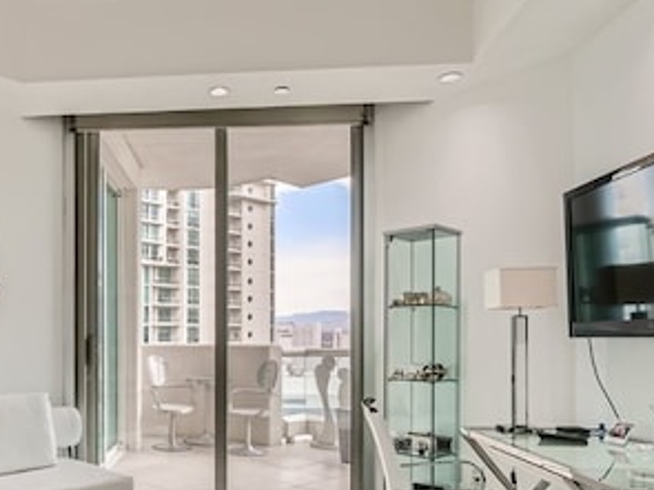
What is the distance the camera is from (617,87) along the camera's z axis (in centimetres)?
337

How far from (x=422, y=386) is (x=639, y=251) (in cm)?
157

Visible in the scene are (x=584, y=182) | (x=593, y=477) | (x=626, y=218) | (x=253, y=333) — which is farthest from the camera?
(x=253, y=333)

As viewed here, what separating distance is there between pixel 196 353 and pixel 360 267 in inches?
48.2

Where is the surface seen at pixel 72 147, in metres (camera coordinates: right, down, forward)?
(-1.69, -0.65, 4.17)

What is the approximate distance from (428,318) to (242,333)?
1.18m

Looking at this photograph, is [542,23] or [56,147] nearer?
[542,23]

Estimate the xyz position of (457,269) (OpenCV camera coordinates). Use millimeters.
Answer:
(738, 169, 4141)

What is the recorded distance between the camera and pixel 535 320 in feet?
12.3

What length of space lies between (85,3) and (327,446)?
3.08 meters

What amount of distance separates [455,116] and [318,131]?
86cm

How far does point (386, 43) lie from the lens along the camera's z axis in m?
3.69

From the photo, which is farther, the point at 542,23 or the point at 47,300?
the point at 47,300

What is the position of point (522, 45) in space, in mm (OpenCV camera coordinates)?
(892, -938, 3598)

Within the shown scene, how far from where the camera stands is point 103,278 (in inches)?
168

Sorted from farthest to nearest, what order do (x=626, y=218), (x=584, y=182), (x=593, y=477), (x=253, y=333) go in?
(x=253, y=333) > (x=584, y=182) > (x=626, y=218) > (x=593, y=477)

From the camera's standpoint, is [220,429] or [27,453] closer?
[27,453]

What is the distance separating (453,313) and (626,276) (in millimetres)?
1304

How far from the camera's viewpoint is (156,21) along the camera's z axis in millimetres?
3578

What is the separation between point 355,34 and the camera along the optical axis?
3.68m

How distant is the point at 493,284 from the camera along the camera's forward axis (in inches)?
134

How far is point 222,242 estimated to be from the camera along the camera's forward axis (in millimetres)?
4343

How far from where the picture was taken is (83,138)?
14.0ft
